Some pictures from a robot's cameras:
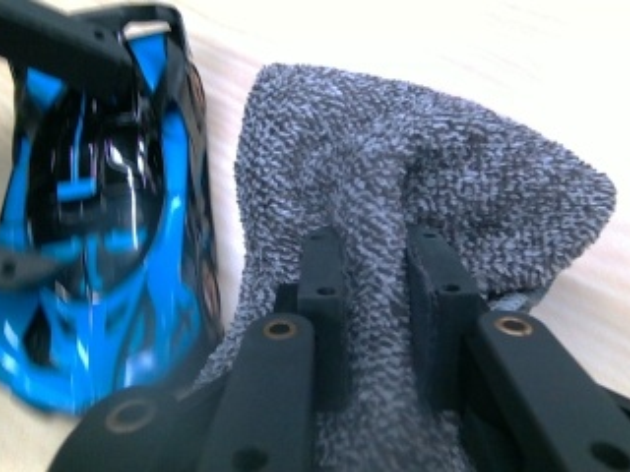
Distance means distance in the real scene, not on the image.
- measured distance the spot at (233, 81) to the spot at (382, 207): 0.14 metres
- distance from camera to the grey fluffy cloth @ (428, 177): 0.09 metres
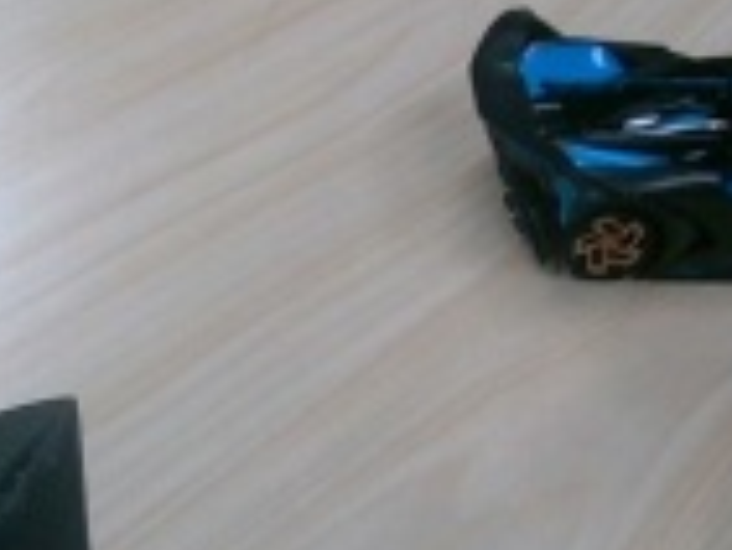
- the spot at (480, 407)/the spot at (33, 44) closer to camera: the spot at (480, 407)
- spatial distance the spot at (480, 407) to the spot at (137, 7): 0.18 metres
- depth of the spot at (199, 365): 0.24 metres
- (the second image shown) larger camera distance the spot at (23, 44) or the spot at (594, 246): the spot at (23, 44)
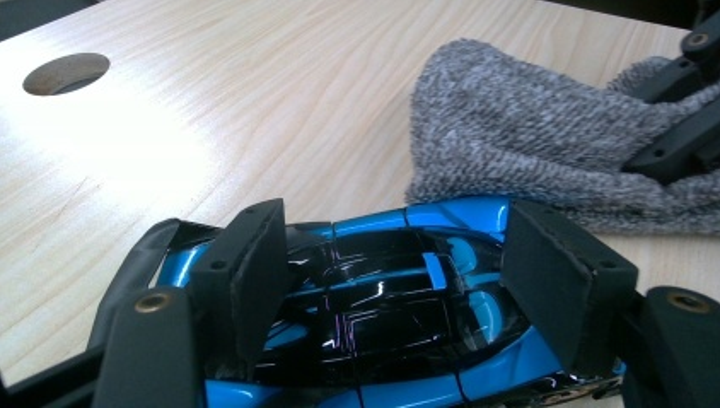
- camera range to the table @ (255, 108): 0.21 metres
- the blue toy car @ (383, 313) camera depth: 0.08 metres
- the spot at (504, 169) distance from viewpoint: 0.11 metres
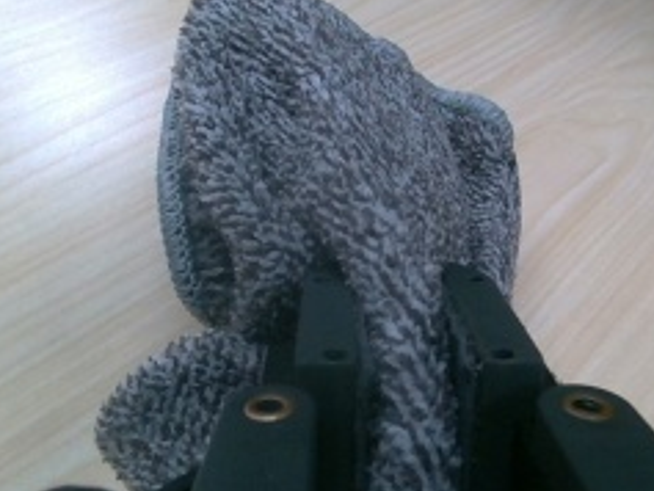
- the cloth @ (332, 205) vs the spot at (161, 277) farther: the spot at (161, 277)
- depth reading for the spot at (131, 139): 0.22 metres
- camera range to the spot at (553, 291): 0.19 metres
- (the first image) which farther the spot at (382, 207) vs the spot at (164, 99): the spot at (164, 99)
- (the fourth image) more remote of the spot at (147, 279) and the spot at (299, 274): the spot at (147, 279)
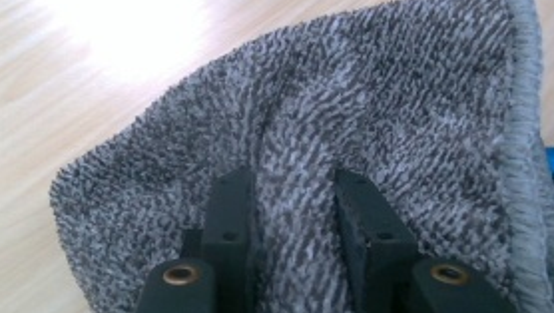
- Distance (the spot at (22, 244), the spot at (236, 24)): 0.14 metres
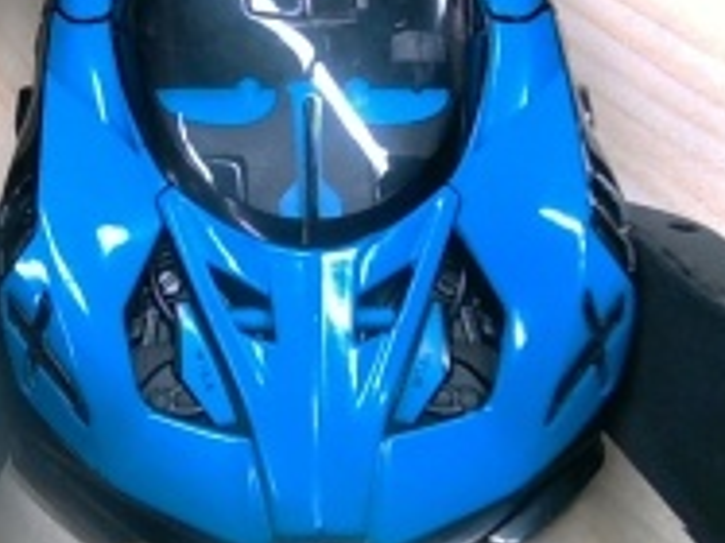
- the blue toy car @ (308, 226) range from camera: 0.08 metres
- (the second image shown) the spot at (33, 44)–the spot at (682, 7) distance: 0.20 metres
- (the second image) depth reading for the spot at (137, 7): 0.35 metres
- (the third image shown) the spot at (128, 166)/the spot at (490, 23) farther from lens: the spot at (490, 23)
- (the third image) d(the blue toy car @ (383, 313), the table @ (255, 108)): 0.16 metres
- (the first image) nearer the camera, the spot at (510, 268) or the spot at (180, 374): the spot at (510, 268)
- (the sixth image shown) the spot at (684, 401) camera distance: 0.08 metres
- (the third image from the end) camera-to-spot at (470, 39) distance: 0.28 metres
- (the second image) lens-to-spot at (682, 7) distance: 0.38 metres
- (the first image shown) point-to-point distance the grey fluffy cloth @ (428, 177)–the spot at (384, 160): 0.01 metres
